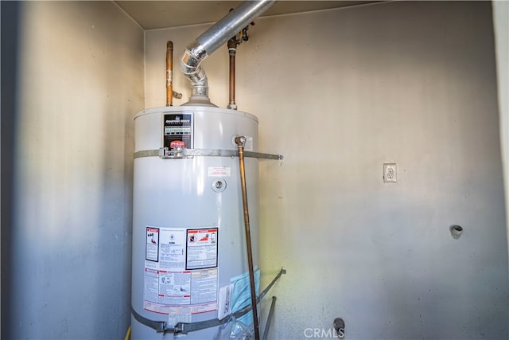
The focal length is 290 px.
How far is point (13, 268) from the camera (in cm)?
104.0
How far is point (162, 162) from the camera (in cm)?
118.9
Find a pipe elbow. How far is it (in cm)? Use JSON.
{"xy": [195, 68], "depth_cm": 137.8}
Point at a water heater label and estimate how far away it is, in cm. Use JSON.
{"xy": [180, 271], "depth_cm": 113.9}
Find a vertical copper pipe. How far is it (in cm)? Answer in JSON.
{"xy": [232, 72], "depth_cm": 164.6}
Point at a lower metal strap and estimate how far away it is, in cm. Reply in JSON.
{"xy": [200, 324], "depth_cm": 115.7}
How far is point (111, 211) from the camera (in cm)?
146.5
